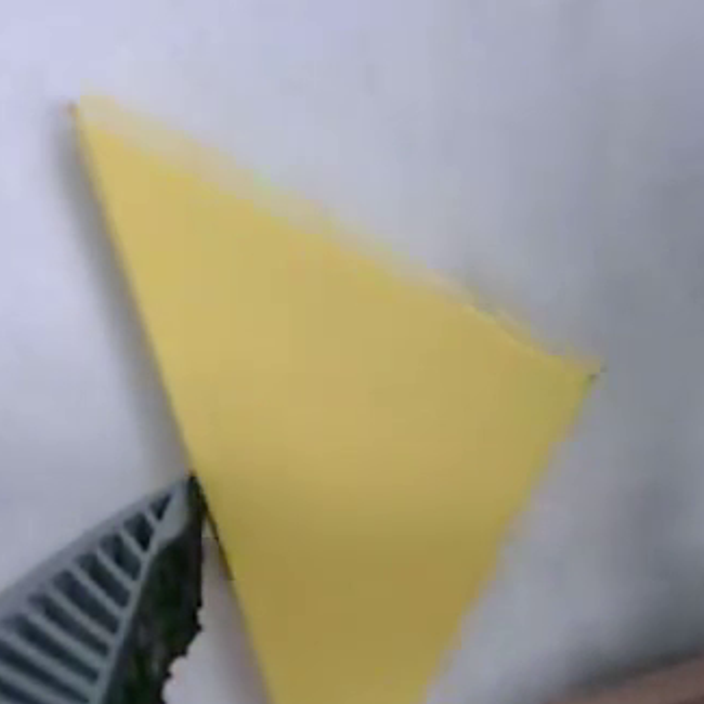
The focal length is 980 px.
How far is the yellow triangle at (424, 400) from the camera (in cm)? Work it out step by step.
Actual size ≈ 4.8 cm
Edges: (199, 477), (556, 356)
Size in the image = √((556 - 199)² + (477 - 356)²) = 377 px
Distance from the camera = focal length × actual size / size in the image = 980 × 4.8 / 377 = 12.5 cm
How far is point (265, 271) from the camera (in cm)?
12.4
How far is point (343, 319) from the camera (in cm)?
12.5
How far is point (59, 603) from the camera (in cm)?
10.2
